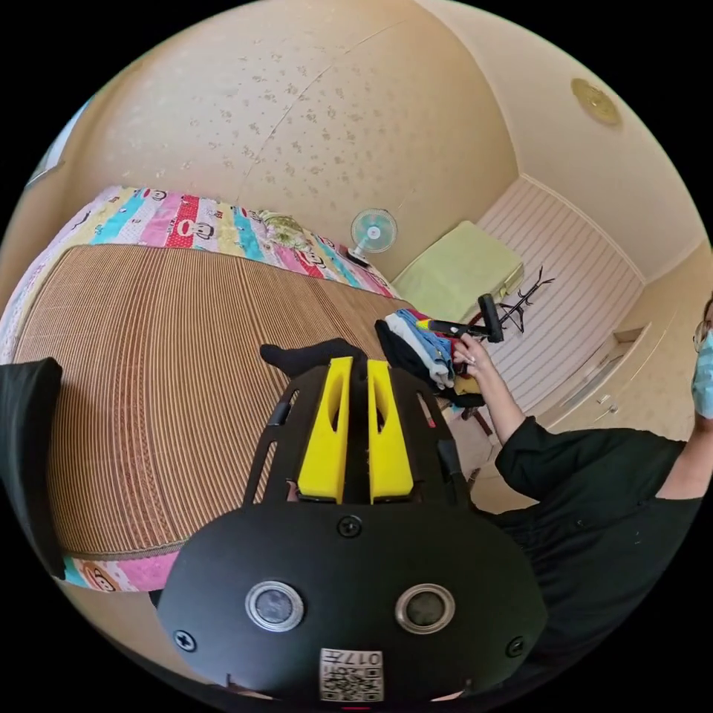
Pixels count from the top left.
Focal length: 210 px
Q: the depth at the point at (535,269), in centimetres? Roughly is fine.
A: Around 184 cm.
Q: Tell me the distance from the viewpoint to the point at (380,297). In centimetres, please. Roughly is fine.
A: It's about 134 cm away.
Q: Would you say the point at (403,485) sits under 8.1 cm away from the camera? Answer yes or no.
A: yes
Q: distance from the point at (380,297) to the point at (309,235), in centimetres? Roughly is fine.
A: I get 75 cm.
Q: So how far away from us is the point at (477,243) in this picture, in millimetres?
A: Roughly 2012 mm.
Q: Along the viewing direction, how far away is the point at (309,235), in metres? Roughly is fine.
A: Around 1.40 m.
